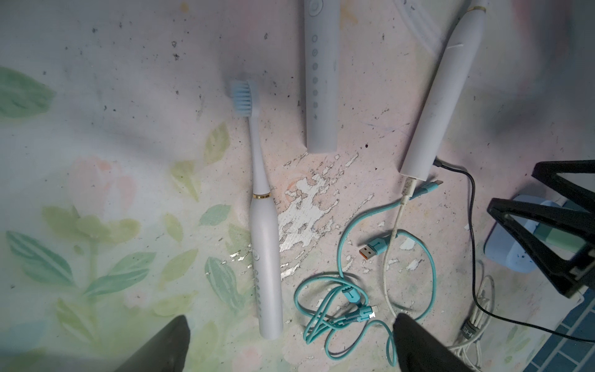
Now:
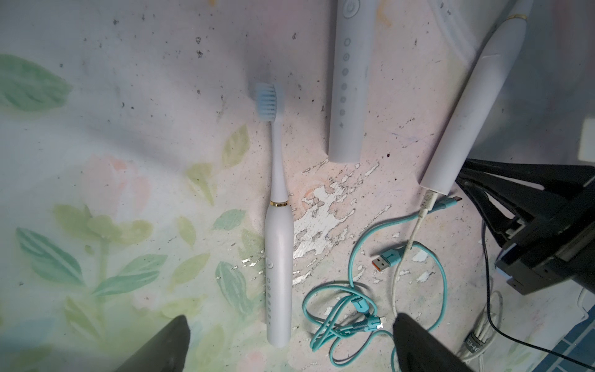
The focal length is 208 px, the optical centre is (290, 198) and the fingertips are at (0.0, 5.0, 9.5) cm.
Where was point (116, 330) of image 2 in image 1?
[108, 330]
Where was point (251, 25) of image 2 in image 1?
[224, 27]
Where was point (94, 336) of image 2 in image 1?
[87, 337]
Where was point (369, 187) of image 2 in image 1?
[351, 177]
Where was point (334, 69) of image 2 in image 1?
[305, 65]
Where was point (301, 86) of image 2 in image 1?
[276, 83]
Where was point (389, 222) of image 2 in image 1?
[373, 210]
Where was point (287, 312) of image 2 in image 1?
[277, 304]
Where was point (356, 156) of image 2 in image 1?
[332, 145]
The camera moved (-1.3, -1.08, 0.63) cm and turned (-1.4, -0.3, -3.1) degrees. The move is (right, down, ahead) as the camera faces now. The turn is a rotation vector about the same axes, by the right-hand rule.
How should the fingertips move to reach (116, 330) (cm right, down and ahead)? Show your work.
Same point in image 1: (108, 330)
Lens distortion: small
With the camera's turn undone = (108, 330) rotated by (1.4, 0.3, 3.1) degrees = (106, 313)
Parallax in y = 313 - 330 = -17 px
Pixels from centre = 313 - 198 = 115 px
Depth = (focal length · move down - pixels from centre · move ahead) / parallax = (208 · (-1.08) - 115 · 0.63) / (-17) = (-224.64 - 72.45) / (-17) = -297.09 / (-17) = 17.5 cm
Right of the camera ≈ -14.7 cm
Down from the camera ≈ 10.3 cm
Offset = (right, down, depth) - fingertips = (-14.7, 10.3, 17.5) - (0.0, 5.0, 9.5) = (-14.7, 5.3, 8.0) cm
Between the fingers? no
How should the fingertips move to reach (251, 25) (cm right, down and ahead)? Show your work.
Same point in image 1: (224, 27)
Lens distortion: small
With the camera's turn undone = (224, 27) rotated by (1.4, 0.3, 3.1) degrees = (233, 15)
Parallax in x = 233 - 251 = -18 px
Pixels from centre = 233 - 290 = -57 px
Depth = (focal length · move right - pixels from centre · move ahead) / parallax = (208 · (-1.3) - (-57) · 0.63) / (-18) = (-270.4 - (-35.91)) / (-18) = -234.49 / (-18) = 13.0 cm
Right of the camera ≈ -2.4 cm
Down from the camera ≈ -10.2 cm
Offset = (right, down, depth) - fingertips = (-2.4, -10.2, 13.0) - (0.0, 5.0, 9.5) = (-2.4, -15.2, 3.5) cm
Between the fingers? no
